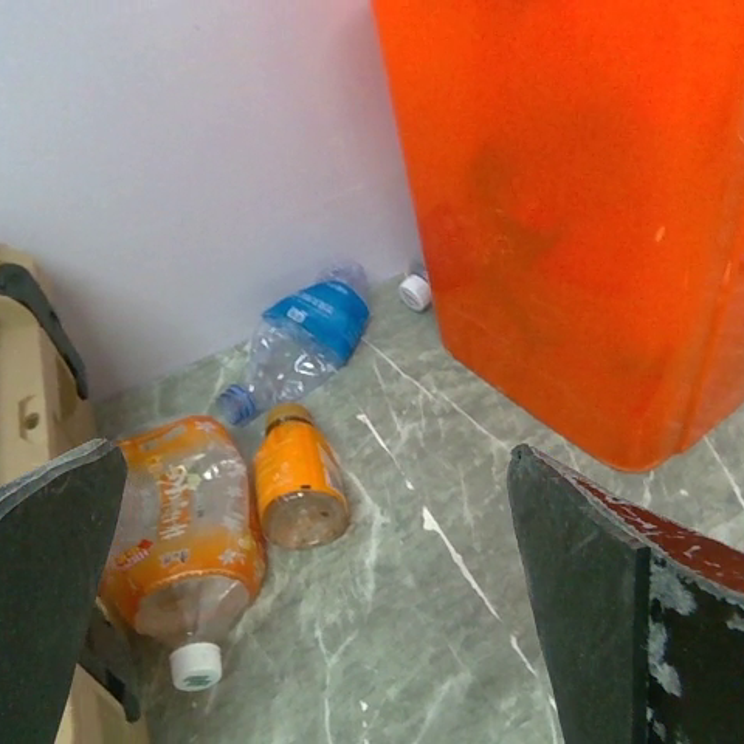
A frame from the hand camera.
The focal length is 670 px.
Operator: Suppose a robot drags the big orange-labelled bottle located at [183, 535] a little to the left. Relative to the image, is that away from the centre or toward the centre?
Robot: away from the centre
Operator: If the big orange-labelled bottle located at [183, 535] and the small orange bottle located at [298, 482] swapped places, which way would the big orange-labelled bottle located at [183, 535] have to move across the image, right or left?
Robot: right
